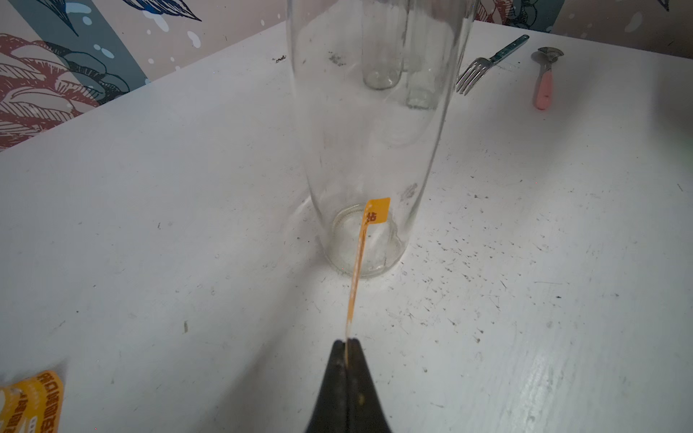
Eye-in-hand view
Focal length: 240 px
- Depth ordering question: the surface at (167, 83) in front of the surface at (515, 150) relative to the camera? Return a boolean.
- False
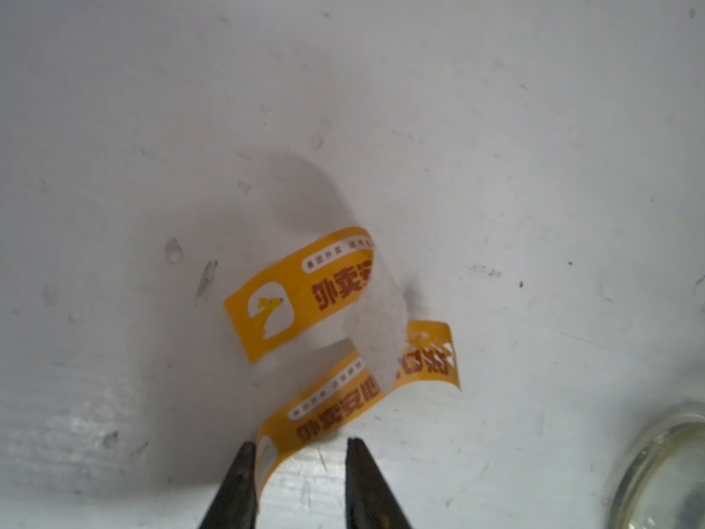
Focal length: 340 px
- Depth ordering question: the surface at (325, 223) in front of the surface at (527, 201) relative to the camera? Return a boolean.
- True
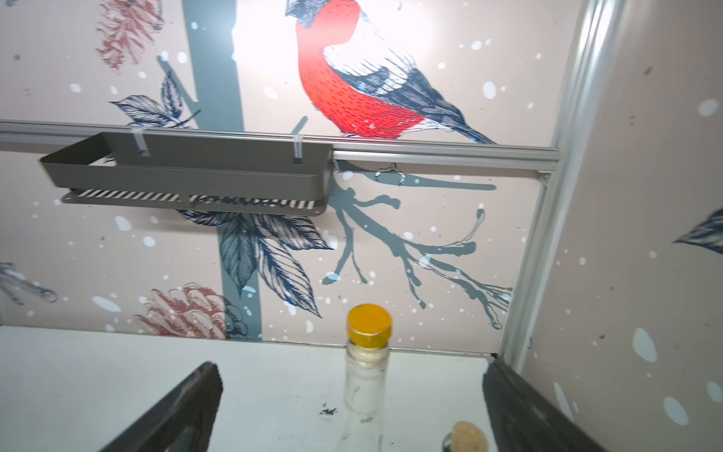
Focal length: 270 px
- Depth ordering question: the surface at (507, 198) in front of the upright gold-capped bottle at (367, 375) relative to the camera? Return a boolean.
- False
